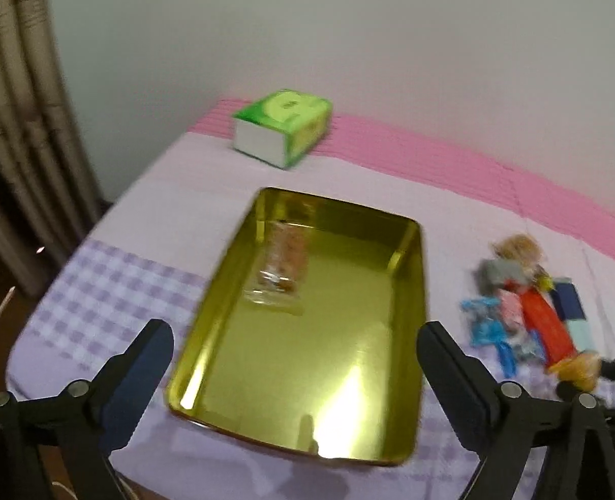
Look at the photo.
<question>The spot at (x=297, y=188) — depth?</question>
<answer>15.7 inches.</answer>
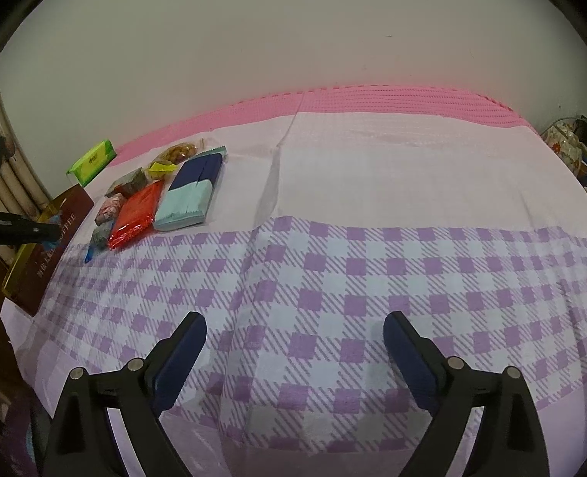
<question>The spot at (x=480, y=236) — depth?</question>
<answer>5.3 inches.</answer>
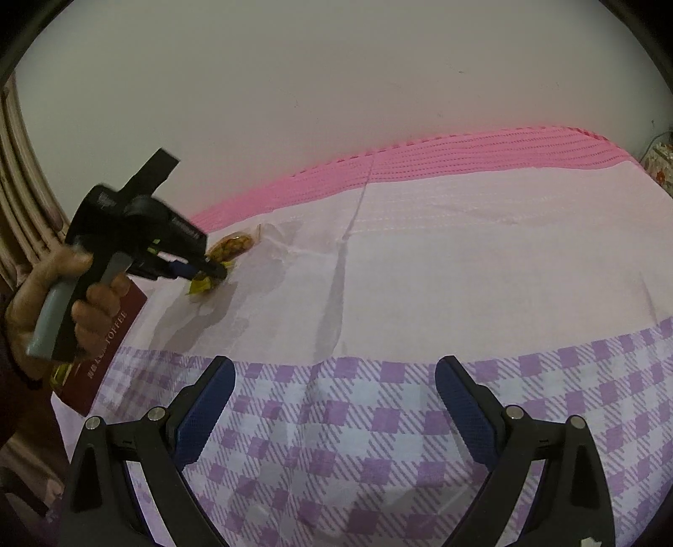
<question>The spot at (x=440, y=201) — depth?</question>
<answer>9.3 inches.</answer>
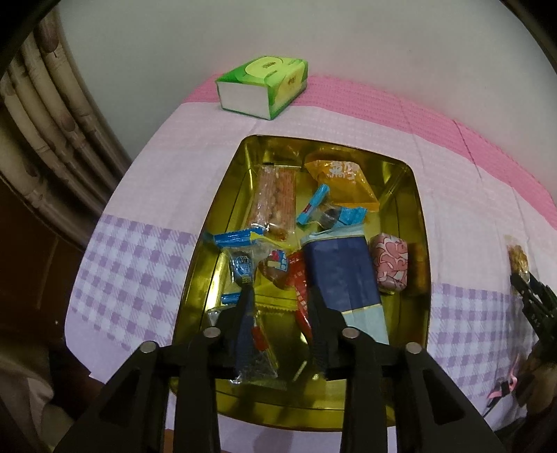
<question>The spot at (x=281, y=228) — depth?</question>
<answer>7.4 inches.</answer>
